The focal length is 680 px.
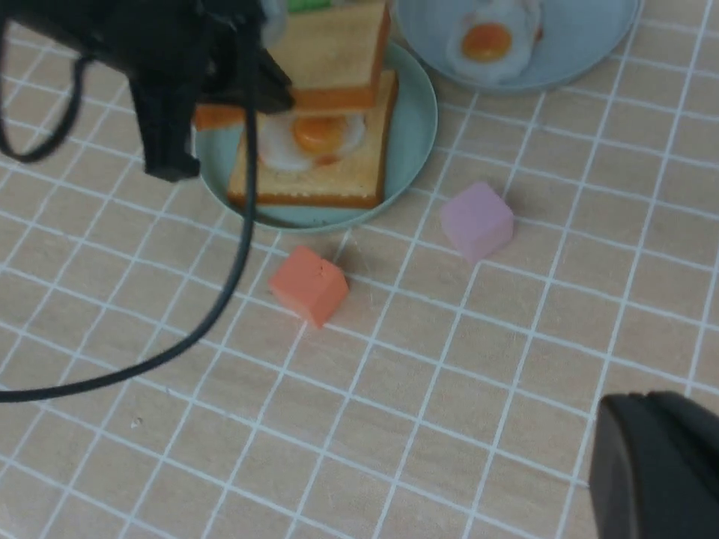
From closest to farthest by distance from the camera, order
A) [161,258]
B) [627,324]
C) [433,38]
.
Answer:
[627,324] → [161,258] → [433,38]

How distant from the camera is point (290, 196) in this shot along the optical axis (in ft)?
1.622

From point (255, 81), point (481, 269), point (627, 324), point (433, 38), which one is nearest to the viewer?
point (255, 81)

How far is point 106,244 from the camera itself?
52.2 cm

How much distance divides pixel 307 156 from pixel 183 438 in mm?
216

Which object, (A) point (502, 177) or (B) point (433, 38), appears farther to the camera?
(B) point (433, 38)

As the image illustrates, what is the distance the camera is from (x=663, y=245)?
0.448 meters

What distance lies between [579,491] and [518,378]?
0.074 metres

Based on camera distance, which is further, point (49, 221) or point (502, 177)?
point (49, 221)

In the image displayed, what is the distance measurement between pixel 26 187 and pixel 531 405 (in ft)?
1.410

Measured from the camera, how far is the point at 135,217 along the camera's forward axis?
0.529 metres

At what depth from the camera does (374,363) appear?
44.5cm

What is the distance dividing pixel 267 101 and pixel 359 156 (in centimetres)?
9.4

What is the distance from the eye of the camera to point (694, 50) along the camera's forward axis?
516 mm

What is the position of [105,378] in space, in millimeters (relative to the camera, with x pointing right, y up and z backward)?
(-172, -74, -464)

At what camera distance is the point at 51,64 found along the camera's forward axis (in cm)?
62.2

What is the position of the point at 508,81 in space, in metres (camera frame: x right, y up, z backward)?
(0.114, 0.143, -0.520)

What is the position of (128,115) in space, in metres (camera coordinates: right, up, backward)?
(-0.194, 0.129, -0.579)

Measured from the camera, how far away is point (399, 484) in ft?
1.339

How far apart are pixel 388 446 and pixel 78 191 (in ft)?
1.066

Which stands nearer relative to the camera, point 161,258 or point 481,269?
point 481,269

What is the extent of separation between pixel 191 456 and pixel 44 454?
0.335 ft

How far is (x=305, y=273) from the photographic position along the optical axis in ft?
1.457
